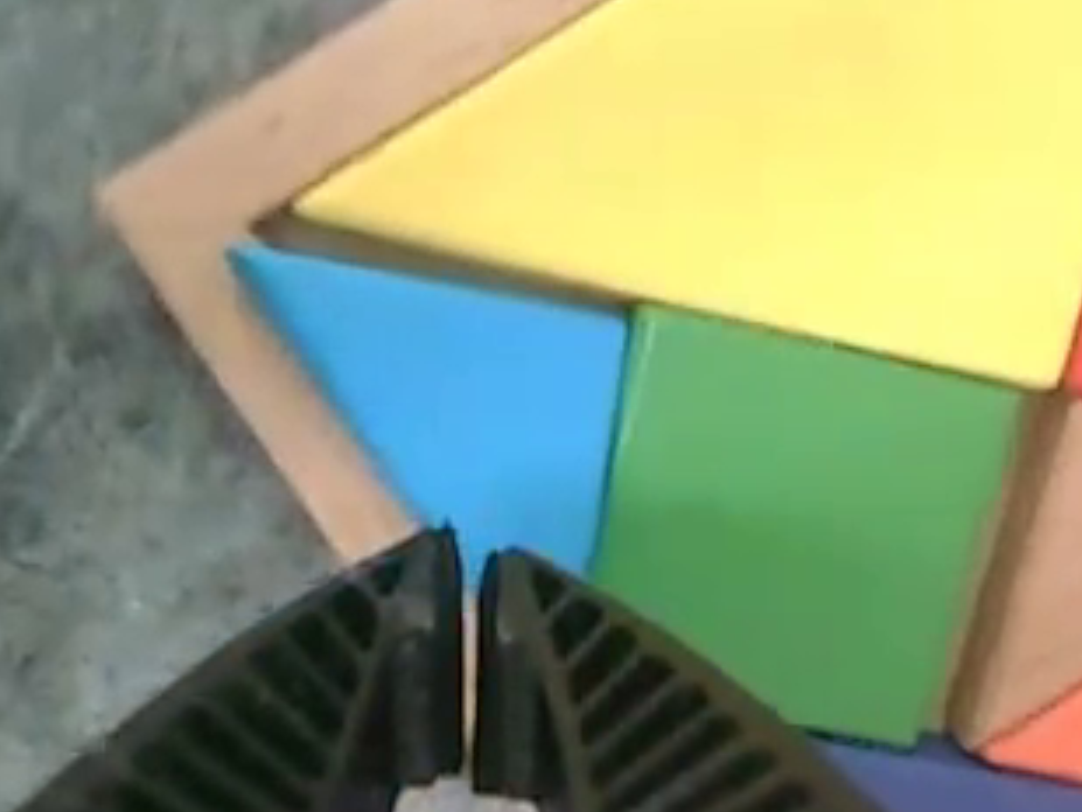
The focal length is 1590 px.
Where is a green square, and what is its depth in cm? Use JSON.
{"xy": [807, 491], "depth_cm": 14.2}
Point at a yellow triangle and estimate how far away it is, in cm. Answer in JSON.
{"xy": [845, 124], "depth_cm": 13.6}
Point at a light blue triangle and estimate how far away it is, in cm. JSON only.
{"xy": [477, 393], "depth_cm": 13.7}
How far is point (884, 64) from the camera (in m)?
0.14
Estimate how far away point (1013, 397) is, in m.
0.14
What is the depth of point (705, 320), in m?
0.14
